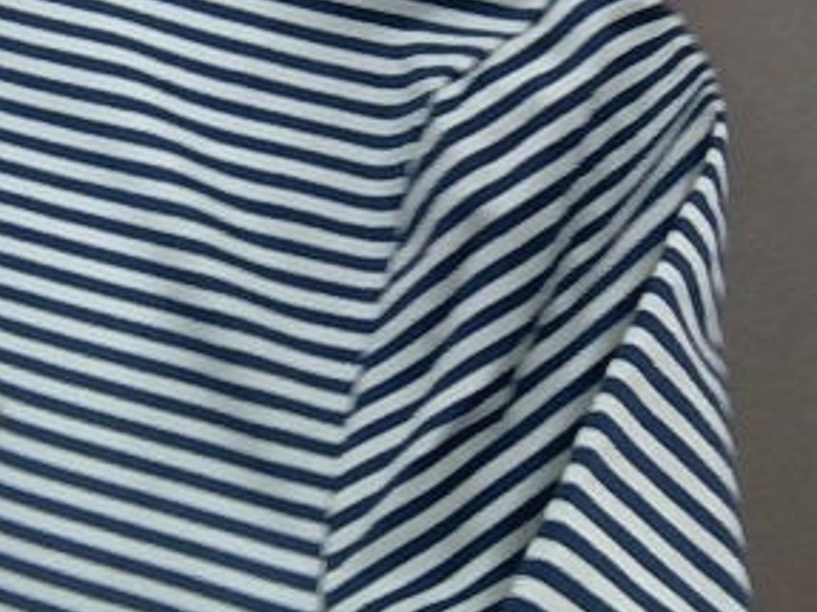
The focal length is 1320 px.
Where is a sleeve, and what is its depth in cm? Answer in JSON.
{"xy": [536, 584], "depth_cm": 19.4}
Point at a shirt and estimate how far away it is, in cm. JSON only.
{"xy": [118, 528], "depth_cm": 24.1}
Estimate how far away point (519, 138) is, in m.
0.236
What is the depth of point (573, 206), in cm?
23.7
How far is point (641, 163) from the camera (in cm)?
23.6
